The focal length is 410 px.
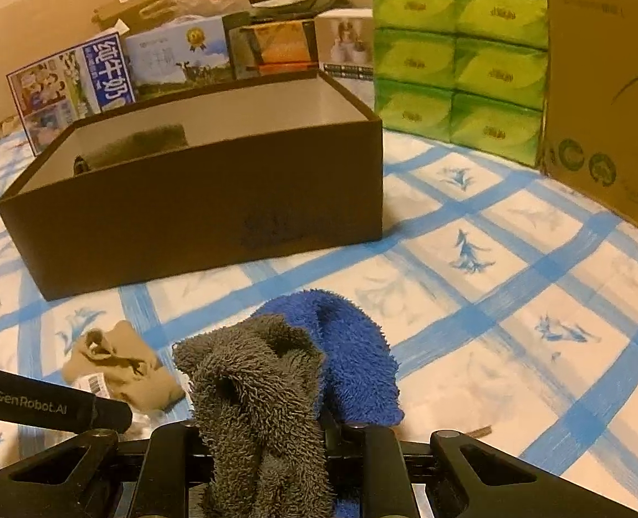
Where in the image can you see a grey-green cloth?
(142, 146)

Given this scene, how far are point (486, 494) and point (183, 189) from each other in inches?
12.14

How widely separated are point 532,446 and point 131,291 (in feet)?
1.137

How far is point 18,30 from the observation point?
1.125 metres

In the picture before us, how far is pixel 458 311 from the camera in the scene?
305mm

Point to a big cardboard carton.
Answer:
(635, 118)

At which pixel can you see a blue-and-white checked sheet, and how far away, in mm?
(524,312), 297 mm

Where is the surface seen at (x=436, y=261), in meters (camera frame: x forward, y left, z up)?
(0.355, -0.103, 0.000)

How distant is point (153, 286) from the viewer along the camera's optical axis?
35.6 cm

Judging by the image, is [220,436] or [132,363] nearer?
[220,436]

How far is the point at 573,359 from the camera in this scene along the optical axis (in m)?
0.256

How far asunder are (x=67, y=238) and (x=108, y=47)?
72.0 centimetres

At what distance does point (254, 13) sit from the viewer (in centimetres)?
125.1

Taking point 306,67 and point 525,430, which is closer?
point 525,430

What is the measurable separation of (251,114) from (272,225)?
0.243 metres

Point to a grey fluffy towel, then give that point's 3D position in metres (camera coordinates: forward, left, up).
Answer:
(258, 412), at (0.090, 0.014, -0.035)

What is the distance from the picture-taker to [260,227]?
0.354 m

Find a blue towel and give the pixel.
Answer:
(347, 357)

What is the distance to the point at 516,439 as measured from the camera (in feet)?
0.701

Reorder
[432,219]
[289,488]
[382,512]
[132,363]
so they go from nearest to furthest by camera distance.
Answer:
[382,512]
[289,488]
[132,363]
[432,219]

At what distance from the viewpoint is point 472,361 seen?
26.5 centimetres

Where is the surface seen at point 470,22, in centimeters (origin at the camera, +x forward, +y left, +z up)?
(46.8, -21.0, 32.2)

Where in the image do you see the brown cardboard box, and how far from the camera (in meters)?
[192,218], 0.335 meters
